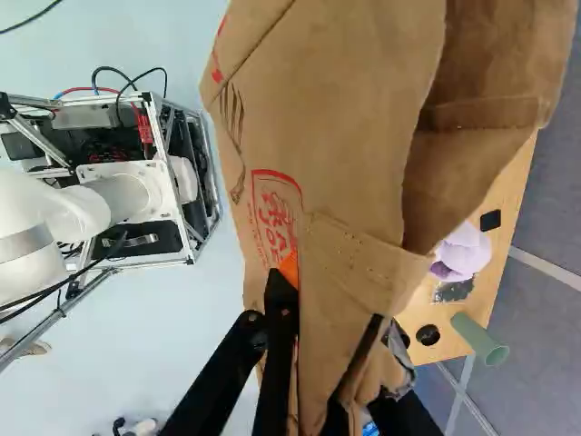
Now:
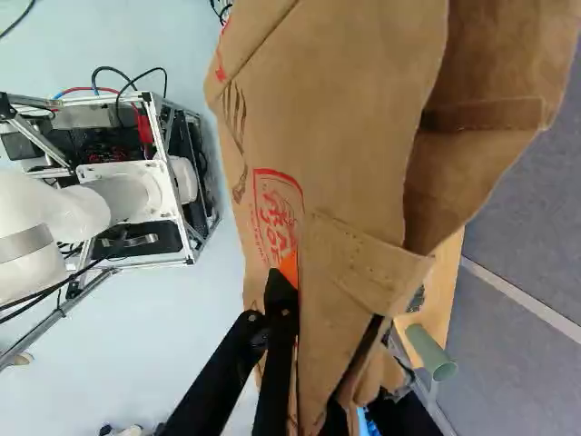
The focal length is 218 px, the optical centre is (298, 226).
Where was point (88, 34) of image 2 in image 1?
[131, 14]
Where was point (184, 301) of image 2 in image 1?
[208, 291]
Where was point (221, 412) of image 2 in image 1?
on the gripper
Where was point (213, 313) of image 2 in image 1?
[236, 305]
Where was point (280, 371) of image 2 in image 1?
on the gripper
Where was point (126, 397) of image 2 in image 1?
[141, 390]
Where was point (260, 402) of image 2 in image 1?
on the gripper
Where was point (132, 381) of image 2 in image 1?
[149, 374]
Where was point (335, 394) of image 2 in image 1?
on the gripper
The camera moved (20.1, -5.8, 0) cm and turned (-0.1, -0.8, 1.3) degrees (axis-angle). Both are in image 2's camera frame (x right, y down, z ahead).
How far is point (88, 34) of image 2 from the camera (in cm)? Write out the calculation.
Match in image 1: (131, 14)
Lens distortion: too large to triangulate
Estimated depth ~ 94.0 cm
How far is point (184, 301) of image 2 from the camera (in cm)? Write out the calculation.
Match in image 1: (208, 291)
Lens distortion: small
Corrected for the turn = (208, 291) rotated by (0.1, 0.8, -1.3) degrees = (213, 292)
Disparity in x = 213 - 184 = 29 px
Pixels from centre = 213 - 298 = -85 px
Depth = (focal length * move right - pixels from centre * move ahead) / disparity = (218 * 20.1 - (-85) * 0) / 29 = (4381.8 - 0) / 29 = 4381.8 / 29 = 151.1 cm
